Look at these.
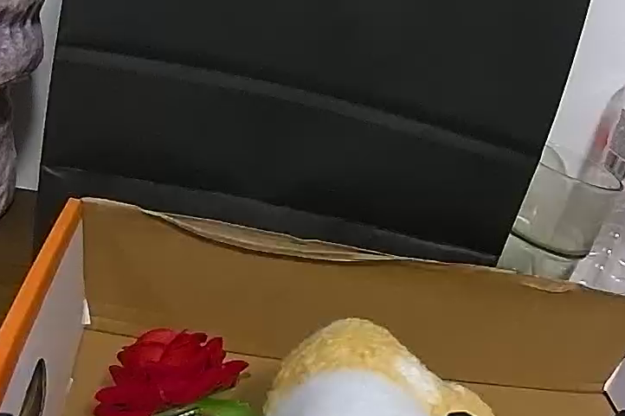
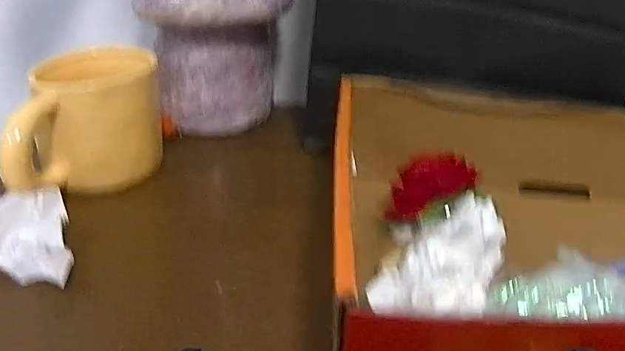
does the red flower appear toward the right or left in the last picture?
right

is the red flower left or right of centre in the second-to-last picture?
left

